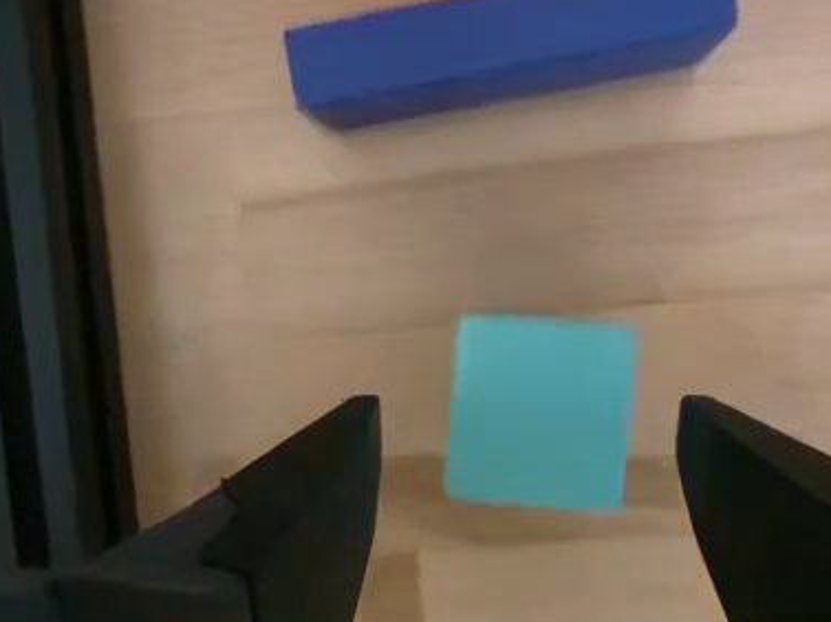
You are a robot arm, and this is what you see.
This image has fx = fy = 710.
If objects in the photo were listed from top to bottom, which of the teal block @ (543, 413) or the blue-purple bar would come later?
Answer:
the teal block
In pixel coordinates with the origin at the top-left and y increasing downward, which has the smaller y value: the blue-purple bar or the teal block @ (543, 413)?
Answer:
the blue-purple bar
